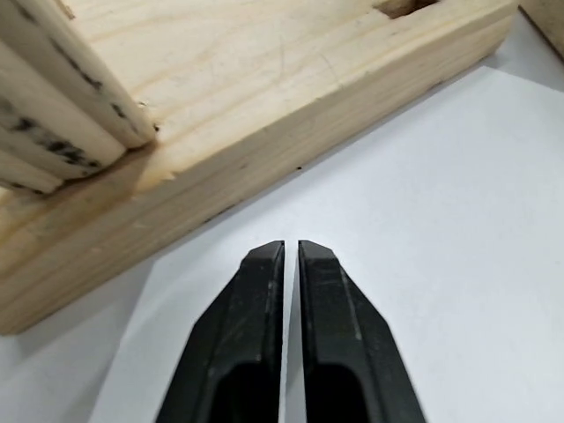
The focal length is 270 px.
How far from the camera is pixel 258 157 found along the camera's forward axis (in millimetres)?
97

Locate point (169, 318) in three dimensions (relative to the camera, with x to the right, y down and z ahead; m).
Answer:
(-0.042, 0.031, 0.095)

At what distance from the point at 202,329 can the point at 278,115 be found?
6.9 cm

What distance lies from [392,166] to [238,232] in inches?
2.94

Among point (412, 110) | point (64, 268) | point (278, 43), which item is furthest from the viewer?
point (412, 110)

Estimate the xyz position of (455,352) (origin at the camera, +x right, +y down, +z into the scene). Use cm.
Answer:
(5.4, 4.0, 8.7)

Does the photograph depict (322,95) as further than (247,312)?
Yes

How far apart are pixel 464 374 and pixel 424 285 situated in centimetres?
3.0

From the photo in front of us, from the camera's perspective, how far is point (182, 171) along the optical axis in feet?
0.260

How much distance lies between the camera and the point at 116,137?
0.240ft

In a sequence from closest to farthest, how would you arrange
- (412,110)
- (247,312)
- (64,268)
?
(247,312) → (64,268) → (412,110)

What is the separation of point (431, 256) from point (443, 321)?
0.93 inches

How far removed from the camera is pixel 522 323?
0.090 metres

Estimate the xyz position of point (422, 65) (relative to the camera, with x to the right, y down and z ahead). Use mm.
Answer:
(60, -73, 118)

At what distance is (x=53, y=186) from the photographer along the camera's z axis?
0.075 meters

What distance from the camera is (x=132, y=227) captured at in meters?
0.087

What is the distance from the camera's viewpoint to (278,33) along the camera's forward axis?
4.34 inches

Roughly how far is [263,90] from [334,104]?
0.027 m

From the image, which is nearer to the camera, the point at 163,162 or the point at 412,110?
the point at 163,162

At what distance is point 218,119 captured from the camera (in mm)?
88

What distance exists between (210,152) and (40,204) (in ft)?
0.165

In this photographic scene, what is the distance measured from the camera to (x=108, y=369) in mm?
89

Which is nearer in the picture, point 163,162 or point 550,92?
point 163,162
